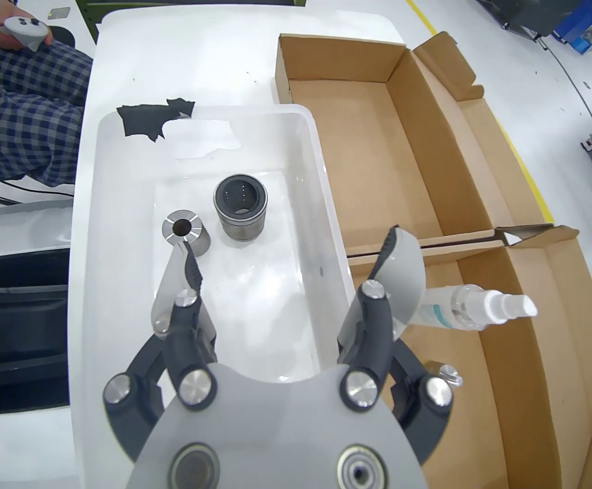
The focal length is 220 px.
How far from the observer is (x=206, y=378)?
57 mm

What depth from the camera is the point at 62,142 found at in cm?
34.2

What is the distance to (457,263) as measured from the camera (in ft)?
0.963

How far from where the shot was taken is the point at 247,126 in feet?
0.742

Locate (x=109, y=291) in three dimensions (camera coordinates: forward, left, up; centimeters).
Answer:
(17.3, 14.2, -4.7)

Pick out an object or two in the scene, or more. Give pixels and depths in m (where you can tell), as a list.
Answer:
- smaller silver slotted sleeve (185, 230): 0.224 m
- white spray bottle (471, 305): 0.168 m
- dark cylindrical bearing (240, 206): 0.245 m
- clear plastic bin (318, 153)

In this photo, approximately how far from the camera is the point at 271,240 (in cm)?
27.5

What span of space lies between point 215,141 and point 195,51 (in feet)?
0.824

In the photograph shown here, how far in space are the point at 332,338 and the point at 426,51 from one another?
1.500ft

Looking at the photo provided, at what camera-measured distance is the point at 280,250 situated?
27.2cm

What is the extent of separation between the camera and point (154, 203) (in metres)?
0.269

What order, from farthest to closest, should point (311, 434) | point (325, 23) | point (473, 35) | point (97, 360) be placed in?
point (473, 35) → point (325, 23) → point (97, 360) → point (311, 434)

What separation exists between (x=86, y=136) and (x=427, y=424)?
43.1 centimetres

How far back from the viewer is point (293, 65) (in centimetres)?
33.6

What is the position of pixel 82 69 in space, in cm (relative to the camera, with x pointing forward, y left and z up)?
(39.2, 39.5, 31.8)

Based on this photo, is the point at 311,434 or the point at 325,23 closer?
the point at 311,434

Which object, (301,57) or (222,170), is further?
(301,57)

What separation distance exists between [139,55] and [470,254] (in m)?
0.573
